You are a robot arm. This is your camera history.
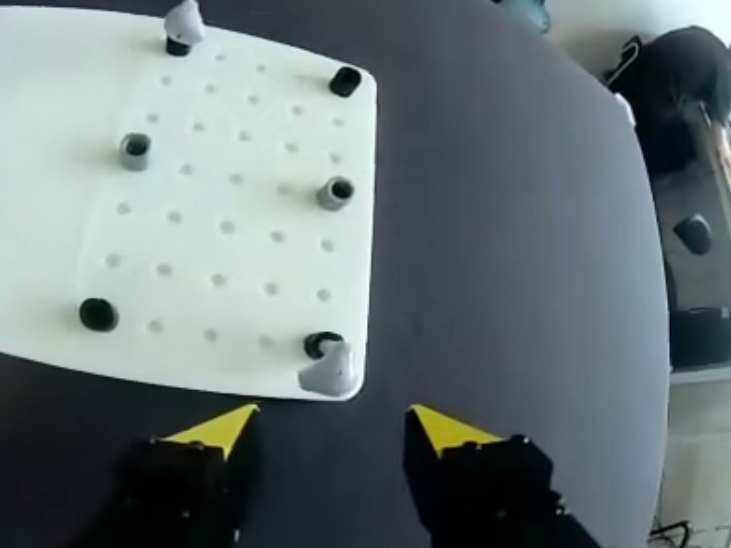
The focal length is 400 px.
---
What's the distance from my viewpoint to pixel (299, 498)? 13.5 centimeters
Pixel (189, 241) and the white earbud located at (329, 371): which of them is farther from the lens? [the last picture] pixel (189, 241)
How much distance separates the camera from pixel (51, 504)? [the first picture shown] 8.9 centimeters
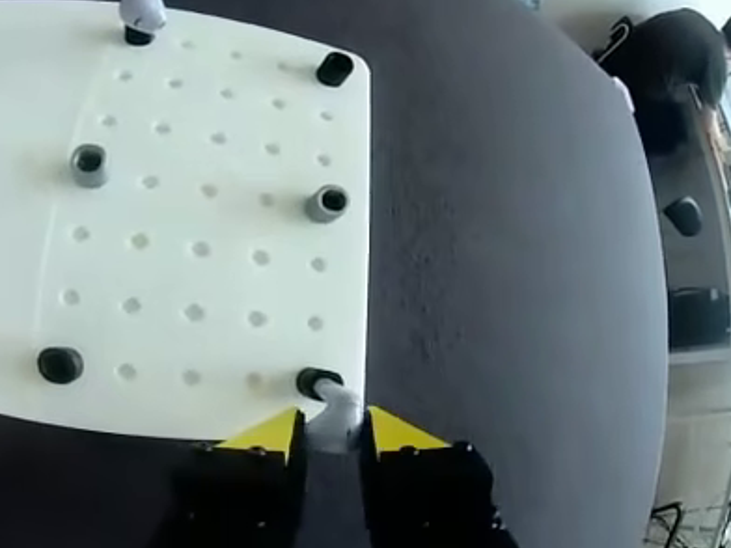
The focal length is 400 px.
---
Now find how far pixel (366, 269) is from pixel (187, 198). 6.8 centimeters
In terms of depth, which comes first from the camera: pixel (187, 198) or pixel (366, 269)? pixel (187, 198)
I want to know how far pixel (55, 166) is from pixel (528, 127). 25.4 centimeters
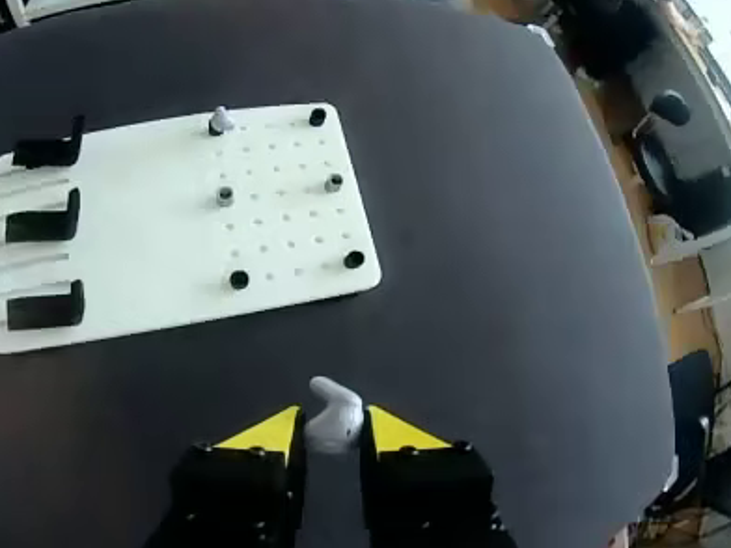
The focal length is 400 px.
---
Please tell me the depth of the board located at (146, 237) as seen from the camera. 23.6 centimeters
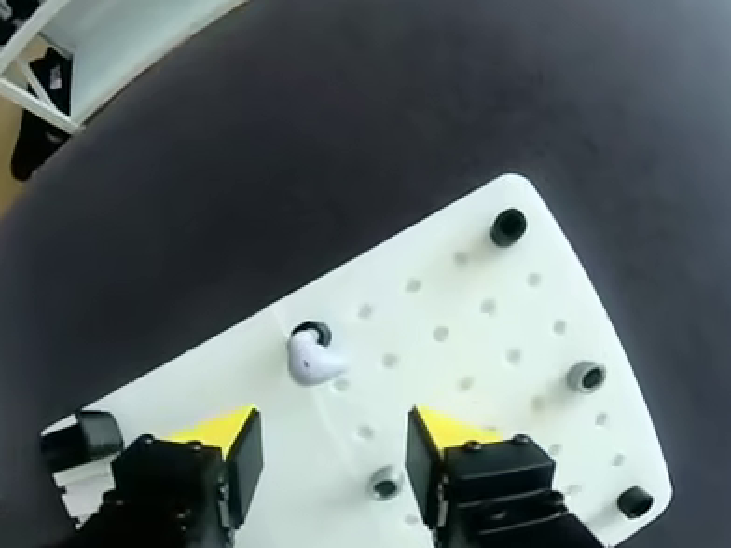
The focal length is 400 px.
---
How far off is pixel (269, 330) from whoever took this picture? 15.1 centimeters
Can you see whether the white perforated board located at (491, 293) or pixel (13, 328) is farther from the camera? pixel (13, 328)
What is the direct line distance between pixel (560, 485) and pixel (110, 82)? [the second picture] 30.1 centimeters
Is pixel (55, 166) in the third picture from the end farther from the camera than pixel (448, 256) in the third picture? no
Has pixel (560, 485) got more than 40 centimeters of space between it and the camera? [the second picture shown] no
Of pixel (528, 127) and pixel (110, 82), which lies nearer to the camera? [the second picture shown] pixel (110, 82)
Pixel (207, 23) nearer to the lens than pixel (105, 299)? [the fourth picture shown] no
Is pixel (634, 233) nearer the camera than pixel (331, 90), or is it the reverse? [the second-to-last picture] pixel (331, 90)
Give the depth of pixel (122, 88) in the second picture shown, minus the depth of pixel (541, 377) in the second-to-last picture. -20.7 centimeters
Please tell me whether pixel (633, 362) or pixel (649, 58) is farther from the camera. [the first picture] pixel (649, 58)
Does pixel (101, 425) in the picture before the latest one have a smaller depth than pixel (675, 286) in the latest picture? no
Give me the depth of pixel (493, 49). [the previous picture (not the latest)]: 42.0 centimeters
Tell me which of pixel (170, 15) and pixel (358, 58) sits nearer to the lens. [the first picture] pixel (170, 15)
